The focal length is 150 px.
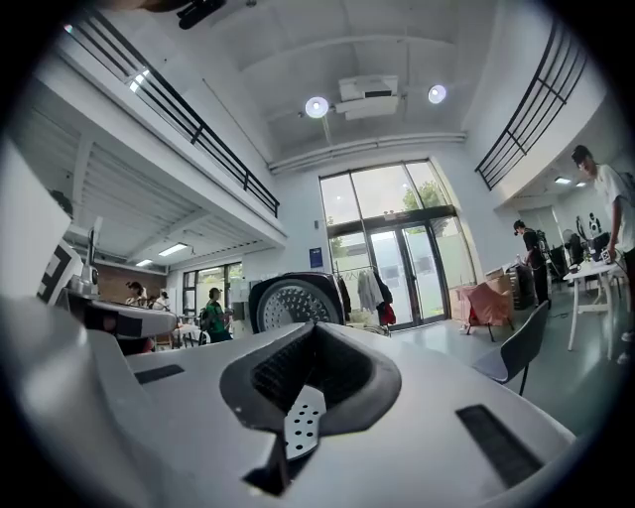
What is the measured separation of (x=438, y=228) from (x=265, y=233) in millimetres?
4056

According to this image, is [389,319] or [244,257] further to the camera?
[244,257]

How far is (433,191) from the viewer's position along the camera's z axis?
3.40 meters

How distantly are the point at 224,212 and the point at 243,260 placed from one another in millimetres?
2271

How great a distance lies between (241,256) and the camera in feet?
13.13

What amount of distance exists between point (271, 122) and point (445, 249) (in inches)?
225.20

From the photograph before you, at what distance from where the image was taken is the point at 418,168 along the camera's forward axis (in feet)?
11.99

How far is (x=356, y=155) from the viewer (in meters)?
3.82

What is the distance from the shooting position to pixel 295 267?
11.498ft

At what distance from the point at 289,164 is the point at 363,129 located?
2593 millimetres

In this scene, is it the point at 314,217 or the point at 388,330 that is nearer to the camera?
the point at 388,330

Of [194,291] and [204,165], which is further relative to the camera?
[194,291]

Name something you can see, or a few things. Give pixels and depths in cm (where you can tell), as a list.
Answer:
- lid [296, 304]: 36.3 cm
- tray [300, 422]

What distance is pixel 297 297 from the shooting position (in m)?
0.36

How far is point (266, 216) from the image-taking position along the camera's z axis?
2800 mm

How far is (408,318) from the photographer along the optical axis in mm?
2879

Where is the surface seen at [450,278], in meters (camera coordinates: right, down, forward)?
(3.117, 0.636, 2.795)

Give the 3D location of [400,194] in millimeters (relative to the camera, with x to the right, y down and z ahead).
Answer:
(2215, -1502, 3579)
